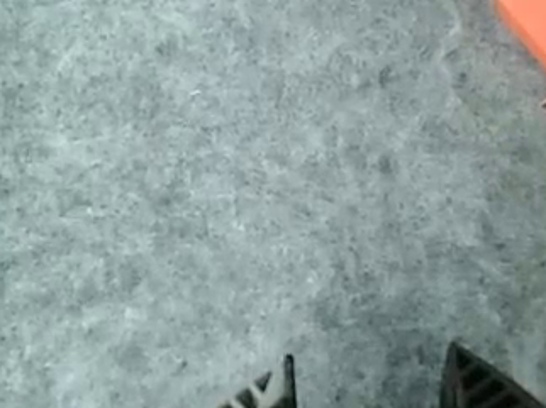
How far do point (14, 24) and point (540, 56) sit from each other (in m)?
0.112

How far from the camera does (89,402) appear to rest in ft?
0.518

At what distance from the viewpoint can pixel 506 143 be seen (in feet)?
0.488

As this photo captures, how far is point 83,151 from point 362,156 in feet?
0.191

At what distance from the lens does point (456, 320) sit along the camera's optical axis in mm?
146

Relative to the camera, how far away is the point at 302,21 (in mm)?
161

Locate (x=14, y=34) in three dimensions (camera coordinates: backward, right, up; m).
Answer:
(-0.177, -0.055, 0.036)

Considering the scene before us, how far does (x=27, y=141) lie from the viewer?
0.171 meters

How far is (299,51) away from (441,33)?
0.096ft

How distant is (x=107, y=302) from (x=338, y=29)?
0.073 m

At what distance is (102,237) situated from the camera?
164 millimetres

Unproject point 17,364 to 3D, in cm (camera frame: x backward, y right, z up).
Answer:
(-16.2, -5.1, -3.3)

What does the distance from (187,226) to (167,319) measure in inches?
0.76

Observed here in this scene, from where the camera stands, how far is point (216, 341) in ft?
0.509

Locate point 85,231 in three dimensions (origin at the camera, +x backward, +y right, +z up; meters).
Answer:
(-0.165, -0.038, -0.006)

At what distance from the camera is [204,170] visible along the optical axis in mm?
161

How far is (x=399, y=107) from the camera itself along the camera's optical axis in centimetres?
15.6

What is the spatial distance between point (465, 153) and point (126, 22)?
0.076 m
